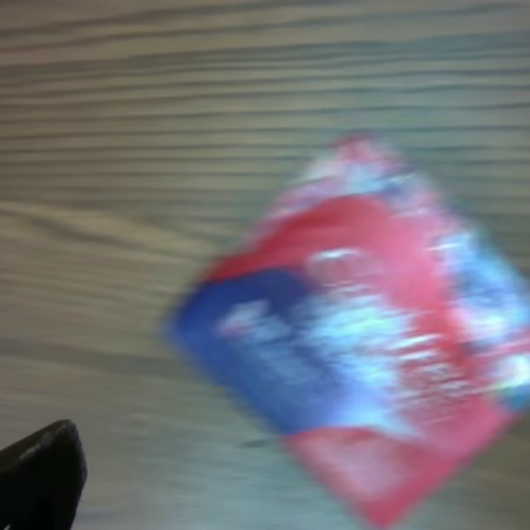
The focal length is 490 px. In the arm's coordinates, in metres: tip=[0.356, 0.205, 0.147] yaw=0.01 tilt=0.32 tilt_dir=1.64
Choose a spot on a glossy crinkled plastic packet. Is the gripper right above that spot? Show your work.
Glossy crinkled plastic packet: pixel (316, 346)
Going straight down, the gripper lands at: (324, 332)
Error right in the image ≈ -0.003 m
Error up in the image ≈ -0.006 m
Image right, in the arm's axes = (cos(yaw), sin(yaw)) = (cos(0.01), sin(0.01)) = (1.000, 0.010)
Image up, in the arm's axes = (-sin(yaw), cos(yaw)) = (-0.010, 1.000)
Move = error right × image right + error up × image up = -0.003 × (1.000, 0.010) + (-0.006) × (-0.010, 1.000) = (-0.003, -0.006) m
Goal = tip + move = (0.356, 0.205) + (-0.003, -0.006) = (0.353, 0.199) m
Length of the move = √((-0.003)² + (-0.006)²) = 0.007 m
Lined up (within 0.02 m)? 0.007 < 0.02, so yes
